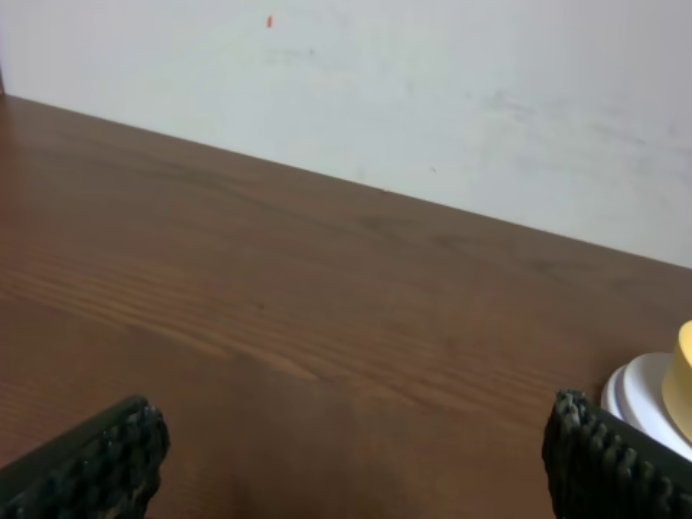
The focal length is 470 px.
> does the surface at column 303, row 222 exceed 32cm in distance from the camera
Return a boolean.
true
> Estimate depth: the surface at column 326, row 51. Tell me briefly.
53.7cm or so.
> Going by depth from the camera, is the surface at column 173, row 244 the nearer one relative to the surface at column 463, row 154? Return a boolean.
true
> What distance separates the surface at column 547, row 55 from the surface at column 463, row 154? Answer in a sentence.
The distance is about 13.9cm.
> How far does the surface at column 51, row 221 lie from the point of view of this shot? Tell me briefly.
40.9cm or so.
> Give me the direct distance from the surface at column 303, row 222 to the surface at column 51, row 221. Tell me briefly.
Approximately 22.7cm.
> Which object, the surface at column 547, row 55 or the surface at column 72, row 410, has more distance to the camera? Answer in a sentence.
I think the surface at column 547, row 55.
